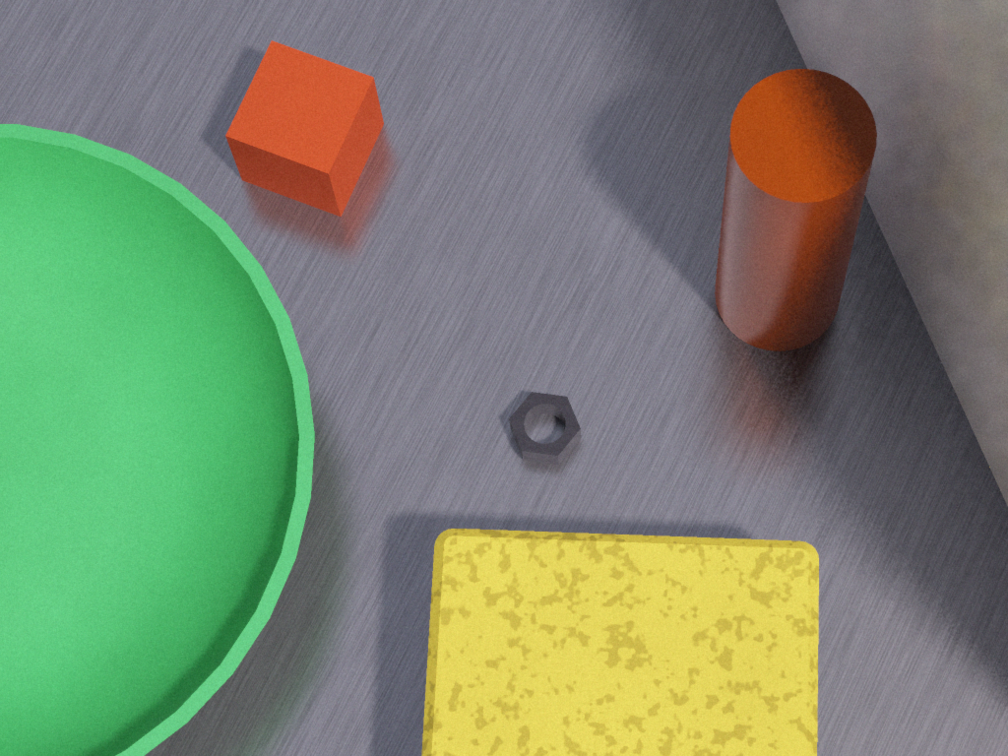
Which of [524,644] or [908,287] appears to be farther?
[908,287]

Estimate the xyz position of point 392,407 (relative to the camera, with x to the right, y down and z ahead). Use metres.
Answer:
(-0.023, 0.006, 0.516)

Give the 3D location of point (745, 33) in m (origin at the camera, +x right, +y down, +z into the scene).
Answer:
(0.053, -0.075, 0.539)

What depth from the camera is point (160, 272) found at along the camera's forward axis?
1.674 feet

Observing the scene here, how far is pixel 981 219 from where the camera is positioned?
17.61 inches

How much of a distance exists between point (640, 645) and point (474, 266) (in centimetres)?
10.2

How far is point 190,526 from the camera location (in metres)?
0.503

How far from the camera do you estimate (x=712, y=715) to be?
1.497 ft

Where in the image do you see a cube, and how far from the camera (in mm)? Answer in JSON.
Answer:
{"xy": [305, 128], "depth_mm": 512}

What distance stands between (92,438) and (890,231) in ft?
0.562

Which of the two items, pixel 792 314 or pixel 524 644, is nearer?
pixel 524 644

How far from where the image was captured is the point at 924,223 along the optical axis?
48.7 centimetres

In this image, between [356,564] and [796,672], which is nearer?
[796,672]

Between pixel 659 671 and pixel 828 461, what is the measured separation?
2.84 inches

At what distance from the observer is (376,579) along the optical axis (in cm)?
50.4

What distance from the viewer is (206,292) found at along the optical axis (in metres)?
0.505

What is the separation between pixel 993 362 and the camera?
18.68 inches

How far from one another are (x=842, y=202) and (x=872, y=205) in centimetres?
8.0
